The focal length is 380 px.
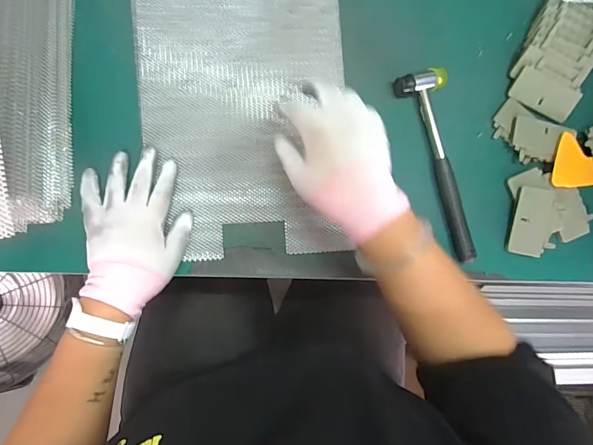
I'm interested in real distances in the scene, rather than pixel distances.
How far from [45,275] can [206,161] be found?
66.3 cm

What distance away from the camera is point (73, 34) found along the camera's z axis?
0.422 m

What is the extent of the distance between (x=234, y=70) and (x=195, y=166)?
0.126 metres

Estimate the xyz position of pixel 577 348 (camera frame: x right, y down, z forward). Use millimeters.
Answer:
(595, 270, 839)

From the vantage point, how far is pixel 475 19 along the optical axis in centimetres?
52.0

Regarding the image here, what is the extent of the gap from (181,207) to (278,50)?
224mm

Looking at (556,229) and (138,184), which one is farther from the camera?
(556,229)

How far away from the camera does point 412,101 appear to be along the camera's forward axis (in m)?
0.493

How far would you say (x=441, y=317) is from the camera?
35.7 cm

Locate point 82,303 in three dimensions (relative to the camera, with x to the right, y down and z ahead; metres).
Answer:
(-0.215, 0.081, 0.356)

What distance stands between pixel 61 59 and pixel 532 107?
582 millimetres

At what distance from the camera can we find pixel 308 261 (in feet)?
1.490

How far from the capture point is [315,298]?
705mm

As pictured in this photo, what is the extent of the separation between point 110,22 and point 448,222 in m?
0.473

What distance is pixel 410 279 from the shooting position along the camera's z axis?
1.171 feet

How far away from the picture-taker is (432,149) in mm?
490

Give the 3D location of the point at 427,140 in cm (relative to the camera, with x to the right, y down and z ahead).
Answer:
(16.3, -10.2, 49.3)

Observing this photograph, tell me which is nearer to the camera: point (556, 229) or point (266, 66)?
point (266, 66)

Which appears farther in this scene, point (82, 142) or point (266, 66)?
point (266, 66)

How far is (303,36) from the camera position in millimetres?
473

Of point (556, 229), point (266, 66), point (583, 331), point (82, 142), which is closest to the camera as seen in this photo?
point (82, 142)

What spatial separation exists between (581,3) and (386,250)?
0.442 m

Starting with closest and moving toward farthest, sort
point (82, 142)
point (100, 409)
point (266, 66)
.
point (100, 409), point (82, 142), point (266, 66)
